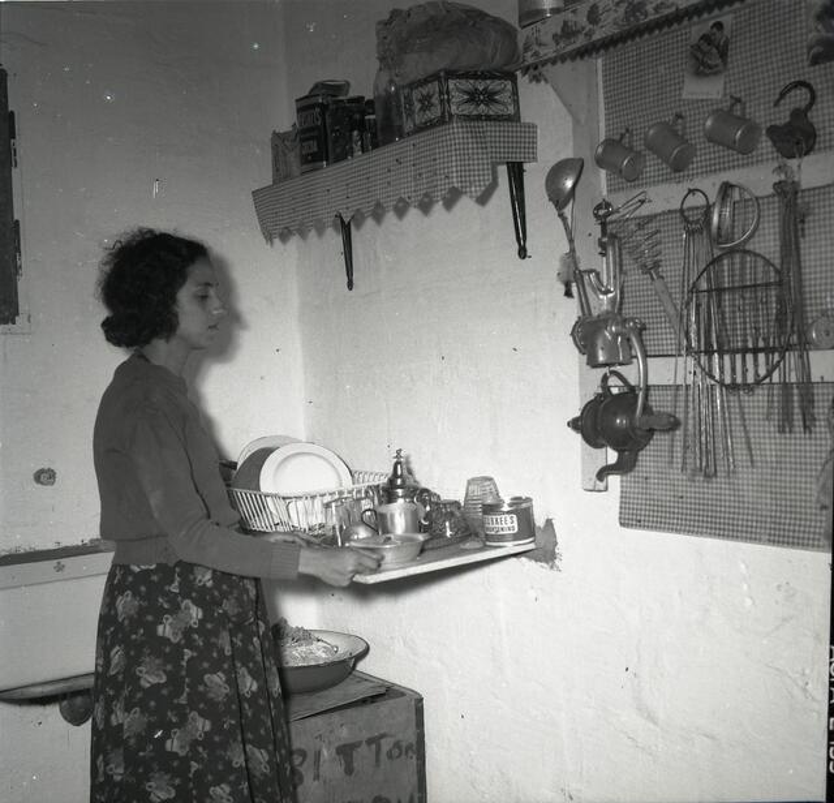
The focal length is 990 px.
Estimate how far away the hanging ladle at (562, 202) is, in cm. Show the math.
Edges: (574, 157), (581, 315)
Real size ≈ 29.5 cm
Size in pixels = √((581 - 574)² + (315 - 157)²) = 158 px
Depth = focal length · real size / size in pixels = 990 · 29.5 / 158 = 184.8 cm
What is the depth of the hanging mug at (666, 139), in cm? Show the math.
Edges: (660, 120), (679, 173)
Real size ≈ 9.4 cm
Size in pixels = √((679 - 660)² + (173 - 120)²) = 56 px
Depth = focal length · real size / size in pixels = 990 · 9.4 / 56 = 166.2 cm
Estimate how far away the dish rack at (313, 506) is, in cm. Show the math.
Edges: (232, 500), (386, 479)
Real size ≈ 34.3 cm
Size in pixels = √((386 - 232)² + (500 - 479)²) = 155 px
Depth = focal length · real size / size in pixels = 990 · 34.3 / 155 = 219.1 cm
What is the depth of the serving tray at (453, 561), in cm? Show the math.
Edges: (355, 579), (535, 542)
Real size ≈ 35.6 cm
Size in pixels = √((535 - 355)² + (579 - 542)²) = 184 px
Depth = focal length · real size / size in pixels = 990 · 35.6 / 184 = 191.5 cm
